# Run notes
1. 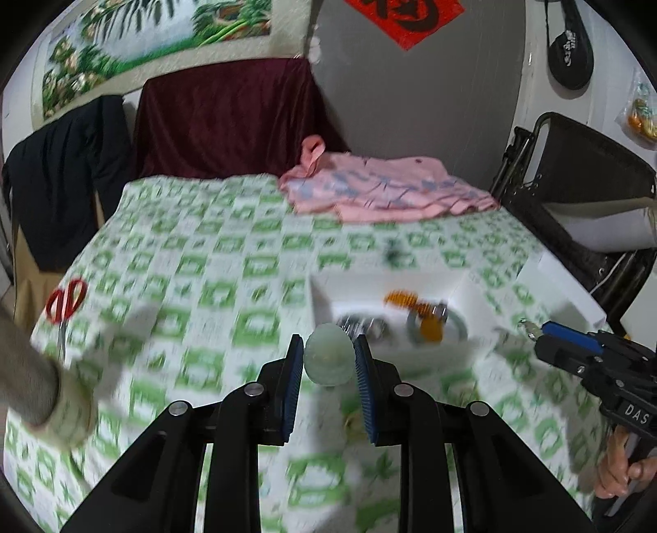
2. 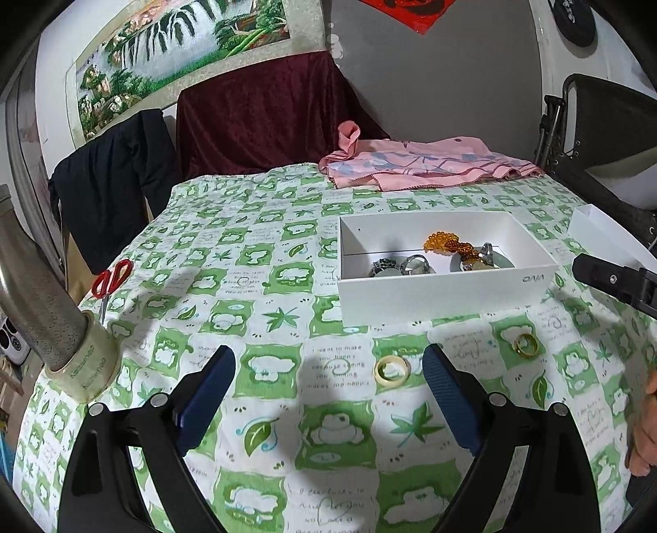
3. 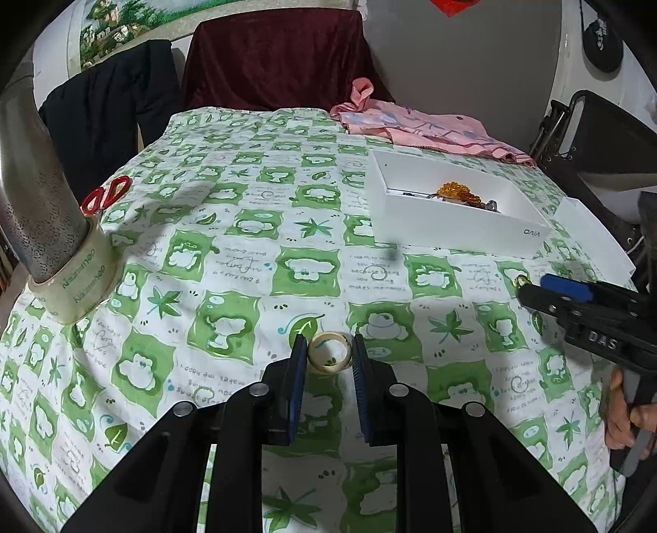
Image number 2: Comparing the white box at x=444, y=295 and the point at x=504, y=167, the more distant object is the point at x=504, y=167.
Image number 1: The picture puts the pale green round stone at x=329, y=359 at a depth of 4.9 inches.
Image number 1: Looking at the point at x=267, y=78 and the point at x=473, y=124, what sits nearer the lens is the point at x=267, y=78.
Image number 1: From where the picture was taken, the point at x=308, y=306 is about 8.2 inches away.
